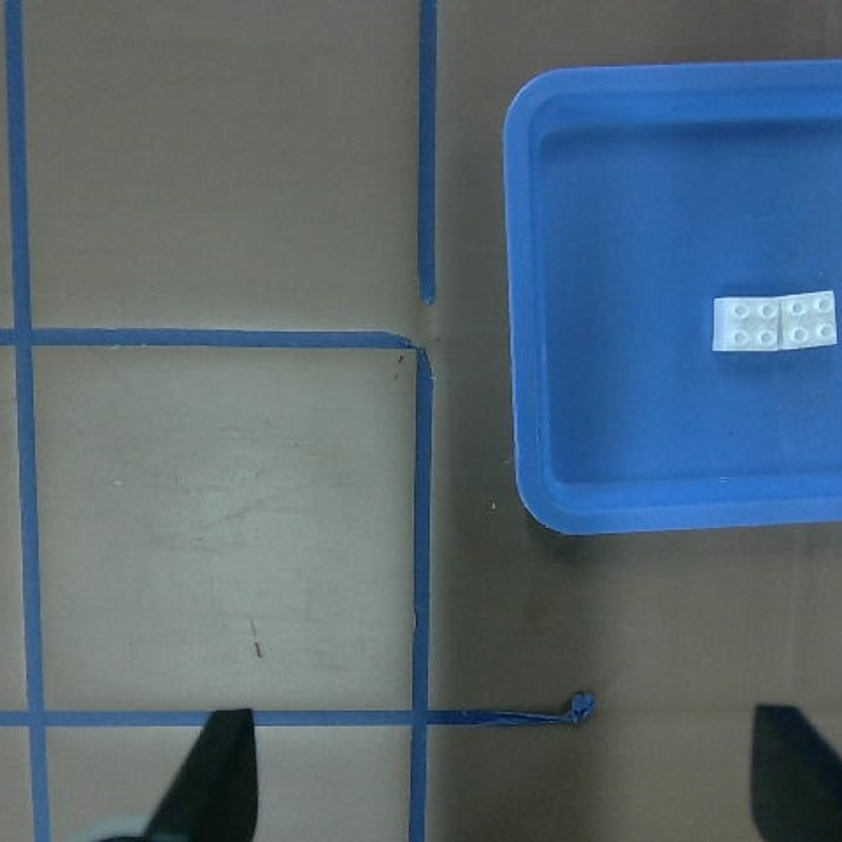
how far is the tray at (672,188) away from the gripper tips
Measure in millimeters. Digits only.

408

